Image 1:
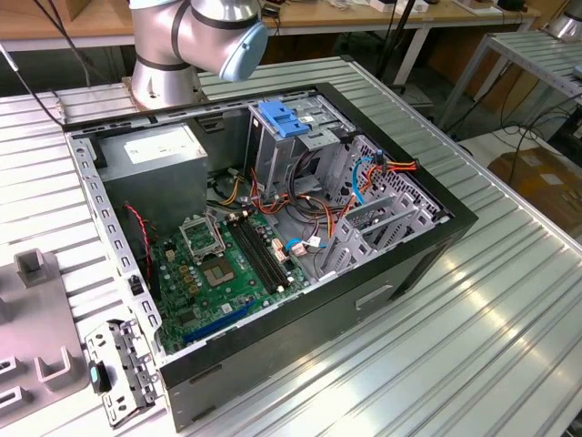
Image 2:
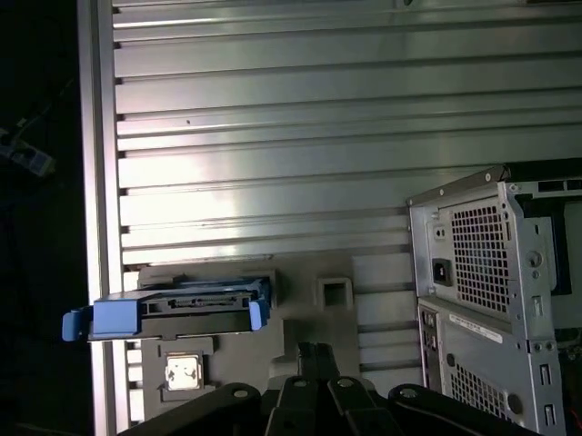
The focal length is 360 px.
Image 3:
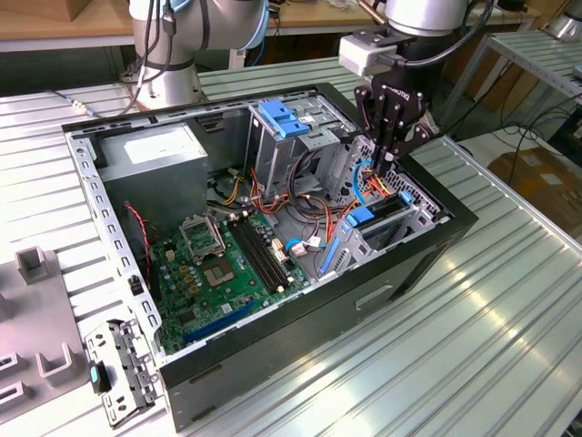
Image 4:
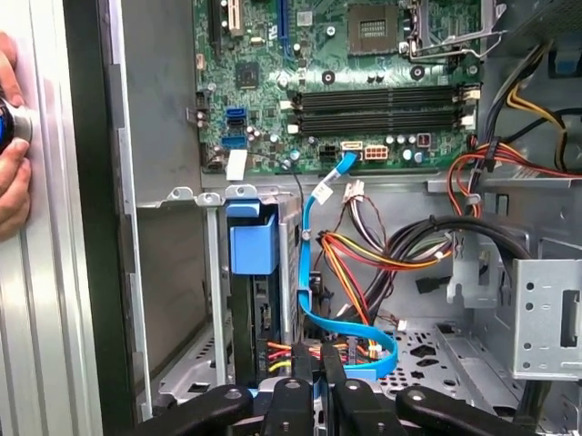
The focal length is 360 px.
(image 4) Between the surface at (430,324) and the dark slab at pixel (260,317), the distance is 21.0 centimeters.
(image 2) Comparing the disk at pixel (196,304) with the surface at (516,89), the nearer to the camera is the disk at pixel (196,304).
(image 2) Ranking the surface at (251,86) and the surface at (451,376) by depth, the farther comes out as the surface at (251,86).
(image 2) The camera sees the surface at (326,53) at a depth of 38.5 centimeters.
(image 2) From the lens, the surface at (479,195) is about 25.9 centimeters away.
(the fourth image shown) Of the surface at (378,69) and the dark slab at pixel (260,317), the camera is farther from the surface at (378,69).
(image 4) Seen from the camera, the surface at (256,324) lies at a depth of 20.3 centimeters.
